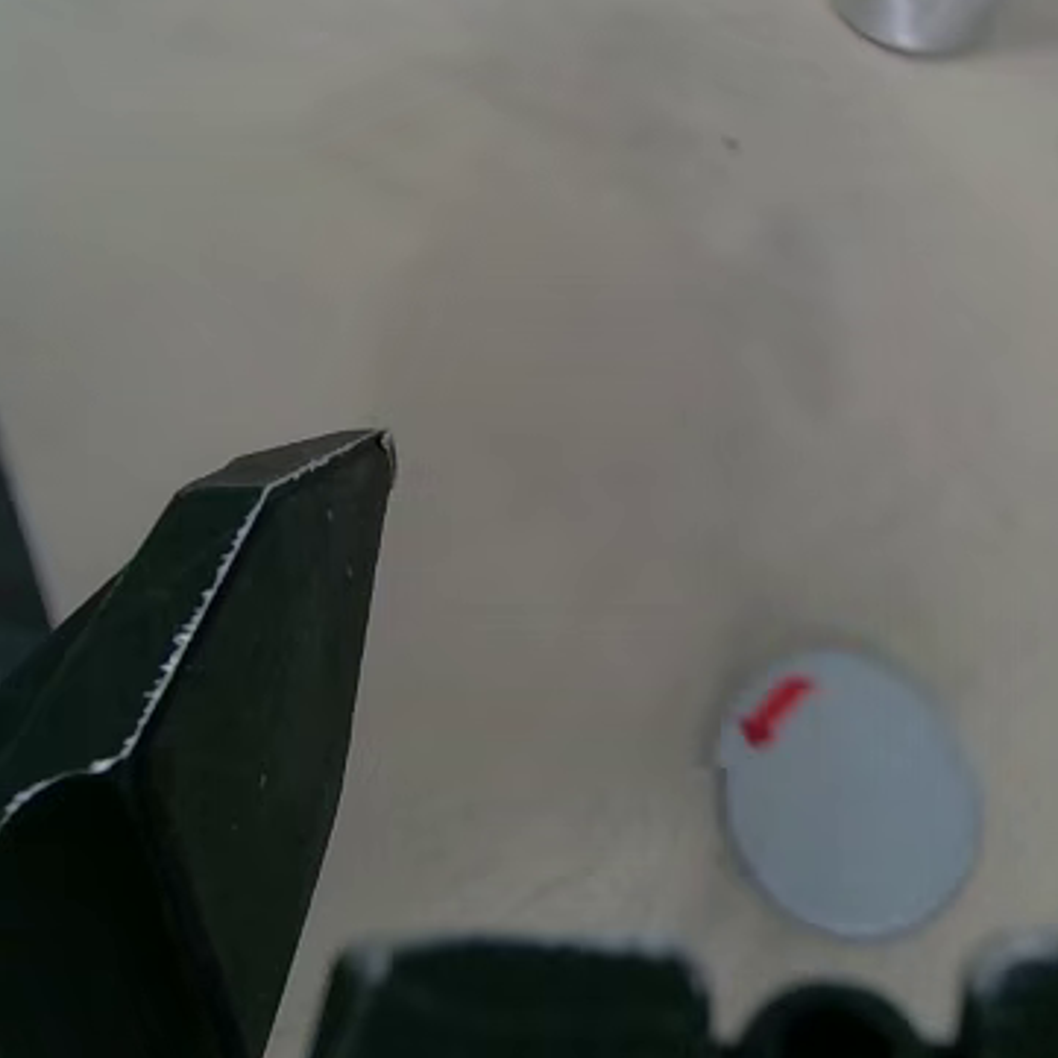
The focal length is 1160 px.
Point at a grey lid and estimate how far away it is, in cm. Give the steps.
Location: (845, 778)
Edges: (778, 667), (917, 925)
Size in the image = √((917 - 778)² + (925 - 667)²) = 293 px
Real size ≈ 5.5 cm
Depth = focal length · real size / size in the image = 1160 · 5.5 / 293 = 21.8 cm
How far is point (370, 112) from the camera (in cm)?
31.2
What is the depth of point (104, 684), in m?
0.06
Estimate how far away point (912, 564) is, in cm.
26.0
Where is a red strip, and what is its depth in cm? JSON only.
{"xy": [786, 690], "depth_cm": 24.1}
